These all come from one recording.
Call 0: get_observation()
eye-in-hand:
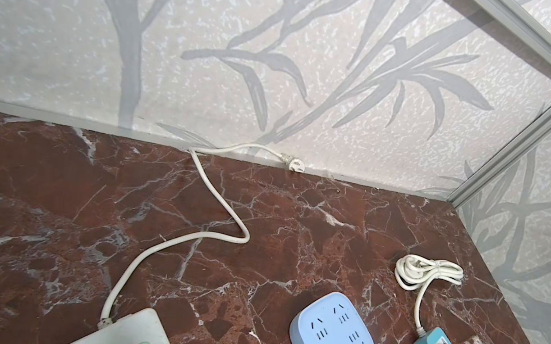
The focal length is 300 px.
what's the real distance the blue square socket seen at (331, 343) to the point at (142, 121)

About 42.2 cm.

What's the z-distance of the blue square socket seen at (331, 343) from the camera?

About 36.6 cm.

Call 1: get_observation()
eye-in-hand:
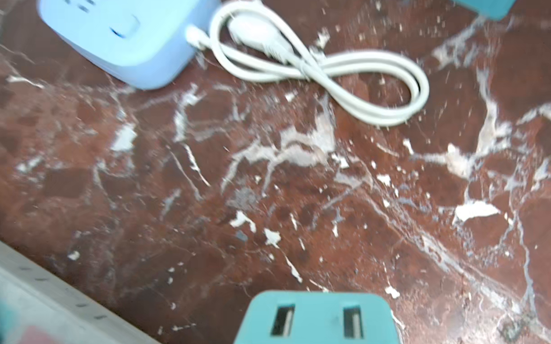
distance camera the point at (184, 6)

About 22.2 cm.

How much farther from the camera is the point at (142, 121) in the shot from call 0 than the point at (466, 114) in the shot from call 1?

32.9 cm.

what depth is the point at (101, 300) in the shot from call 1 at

About 20.4 cm.

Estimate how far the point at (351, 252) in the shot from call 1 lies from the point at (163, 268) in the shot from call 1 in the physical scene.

About 11.9 cm.

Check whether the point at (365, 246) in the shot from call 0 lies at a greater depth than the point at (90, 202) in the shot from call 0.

Yes.

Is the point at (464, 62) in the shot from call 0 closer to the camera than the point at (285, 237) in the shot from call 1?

No.

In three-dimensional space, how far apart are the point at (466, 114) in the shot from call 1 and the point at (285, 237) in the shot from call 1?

About 14.9 cm.

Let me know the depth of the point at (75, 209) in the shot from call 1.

About 22.4 cm.

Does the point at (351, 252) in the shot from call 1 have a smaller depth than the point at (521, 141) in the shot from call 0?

Yes.

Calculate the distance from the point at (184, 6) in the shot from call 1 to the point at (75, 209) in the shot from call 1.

About 14.6 cm.

